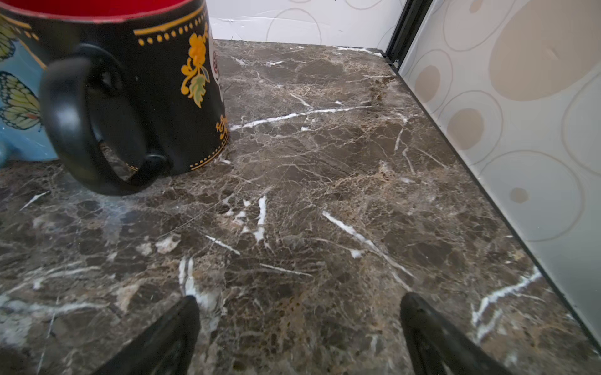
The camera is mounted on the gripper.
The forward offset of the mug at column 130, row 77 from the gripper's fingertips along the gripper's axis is 3 inches.
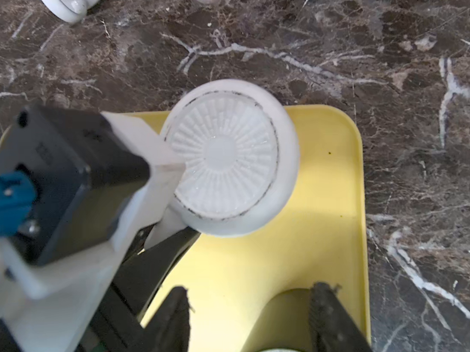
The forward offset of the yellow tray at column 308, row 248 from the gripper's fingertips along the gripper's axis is 4 inches.
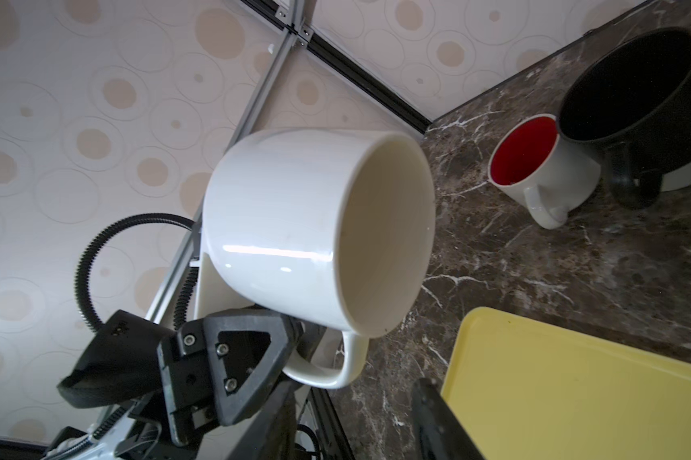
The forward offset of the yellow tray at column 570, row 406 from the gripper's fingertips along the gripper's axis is 3 inches.
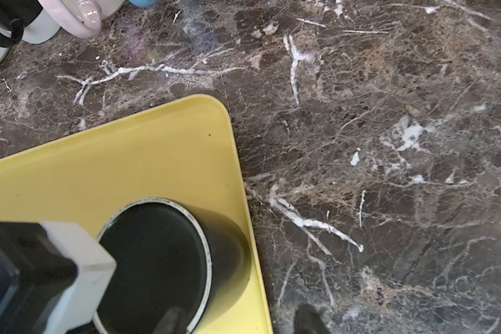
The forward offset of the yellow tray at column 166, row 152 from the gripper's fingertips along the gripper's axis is 8 inches.
